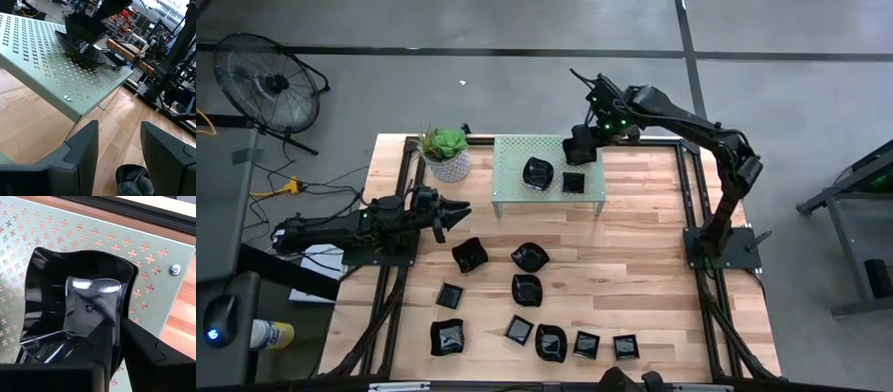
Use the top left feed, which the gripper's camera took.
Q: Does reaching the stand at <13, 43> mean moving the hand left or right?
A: Left.
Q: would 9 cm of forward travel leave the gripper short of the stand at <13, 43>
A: Yes.
